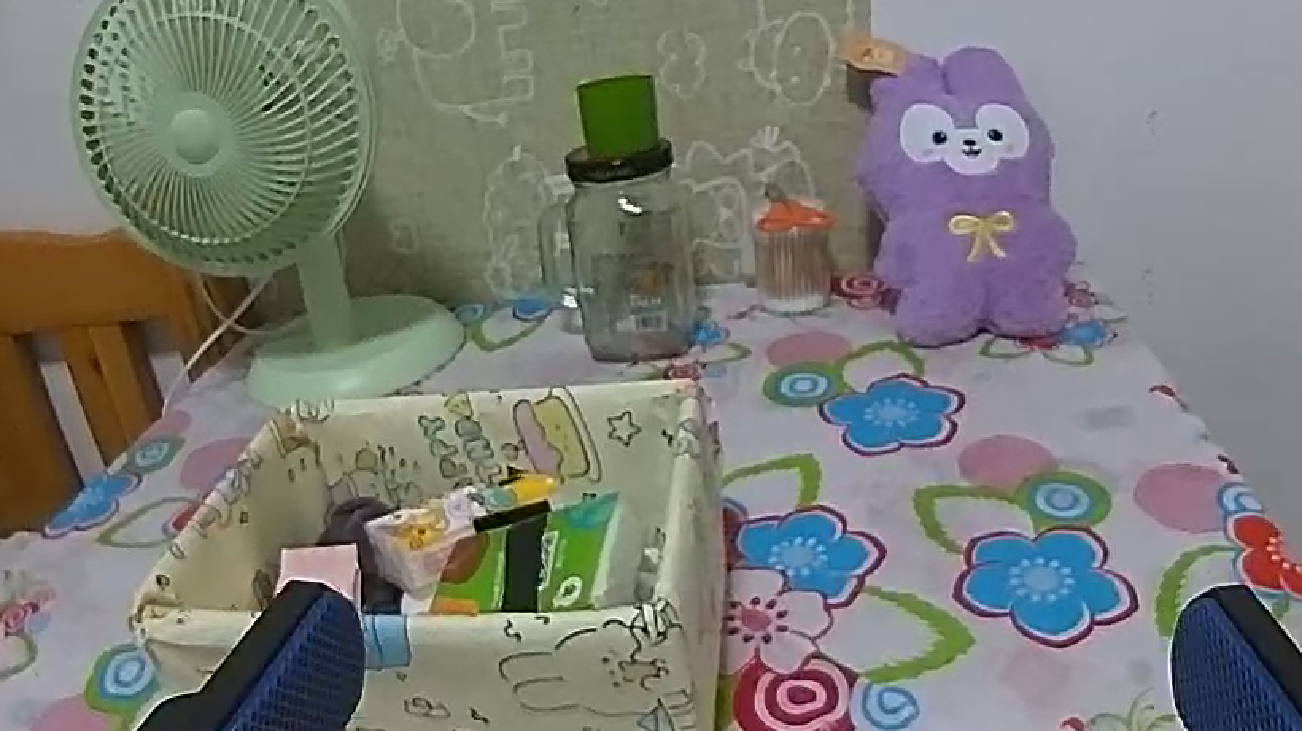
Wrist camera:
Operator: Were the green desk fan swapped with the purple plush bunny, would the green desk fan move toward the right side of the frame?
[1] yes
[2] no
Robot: 1
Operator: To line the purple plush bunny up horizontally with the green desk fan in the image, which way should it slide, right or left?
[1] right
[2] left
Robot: 2
